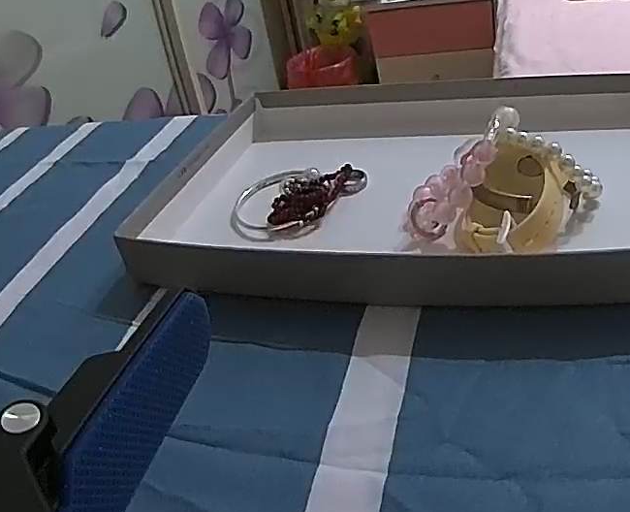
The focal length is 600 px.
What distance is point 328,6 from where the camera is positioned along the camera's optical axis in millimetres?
2096

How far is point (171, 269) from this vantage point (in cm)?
34.1

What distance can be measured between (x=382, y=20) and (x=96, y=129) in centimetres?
158.8

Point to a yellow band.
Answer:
[509, 214]

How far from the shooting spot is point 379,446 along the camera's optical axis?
235mm

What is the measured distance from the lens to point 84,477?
77 mm

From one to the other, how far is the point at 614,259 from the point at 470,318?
7.4cm

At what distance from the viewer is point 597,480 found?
0.630 ft

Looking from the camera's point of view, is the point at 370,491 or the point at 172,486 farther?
the point at 172,486

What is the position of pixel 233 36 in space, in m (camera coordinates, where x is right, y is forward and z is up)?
(-0.306, 1.980, 0.742)

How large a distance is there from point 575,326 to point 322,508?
0.453 feet

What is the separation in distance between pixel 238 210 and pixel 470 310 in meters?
0.18

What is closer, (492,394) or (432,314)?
(492,394)

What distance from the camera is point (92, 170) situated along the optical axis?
1.738 feet

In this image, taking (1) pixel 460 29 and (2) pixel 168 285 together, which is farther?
(1) pixel 460 29

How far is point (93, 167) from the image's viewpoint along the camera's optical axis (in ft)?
1.75

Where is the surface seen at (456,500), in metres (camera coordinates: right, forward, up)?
(0.046, 0.206, -0.093)

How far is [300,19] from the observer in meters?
2.45
